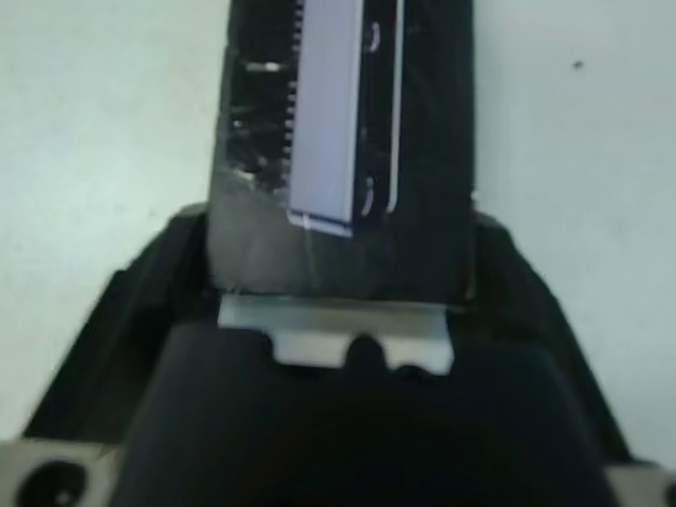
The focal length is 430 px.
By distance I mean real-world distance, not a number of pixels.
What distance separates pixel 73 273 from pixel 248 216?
48 millimetres

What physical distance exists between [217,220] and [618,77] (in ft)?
0.406

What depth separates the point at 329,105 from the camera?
0.305ft

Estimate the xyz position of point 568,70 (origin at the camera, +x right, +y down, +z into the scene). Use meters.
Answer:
(0.068, -0.054, 0.127)

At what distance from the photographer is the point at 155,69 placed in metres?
0.111

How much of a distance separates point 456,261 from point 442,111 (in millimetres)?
33

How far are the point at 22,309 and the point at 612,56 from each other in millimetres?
175

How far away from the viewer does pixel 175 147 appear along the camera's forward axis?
0.109m

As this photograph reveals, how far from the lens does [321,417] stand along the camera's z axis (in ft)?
0.160

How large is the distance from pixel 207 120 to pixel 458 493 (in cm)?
10.0

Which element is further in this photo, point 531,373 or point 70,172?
point 70,172

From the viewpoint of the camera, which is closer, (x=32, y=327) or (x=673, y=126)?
(x=32, y=327)

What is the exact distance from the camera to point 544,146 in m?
0.122

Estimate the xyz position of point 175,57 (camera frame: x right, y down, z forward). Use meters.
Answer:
(-0.042, -0.051, 0.112)

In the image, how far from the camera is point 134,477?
4.3cm

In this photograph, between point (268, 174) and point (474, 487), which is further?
point (268, 174)

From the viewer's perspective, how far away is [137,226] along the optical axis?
0.105 metres

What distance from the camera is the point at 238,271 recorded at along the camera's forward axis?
8.7 centimetres

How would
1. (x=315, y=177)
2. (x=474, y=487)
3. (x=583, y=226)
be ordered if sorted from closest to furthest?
(x=474, y=487) < (x=315, y=177) < (x=583, y=226)

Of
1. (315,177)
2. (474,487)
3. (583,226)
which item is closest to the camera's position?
(474,487)

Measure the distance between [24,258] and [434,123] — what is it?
0.100 metres

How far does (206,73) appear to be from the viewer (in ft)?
0.369

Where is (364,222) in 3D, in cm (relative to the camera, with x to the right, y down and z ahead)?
(0.6, -0.6, 8.8)
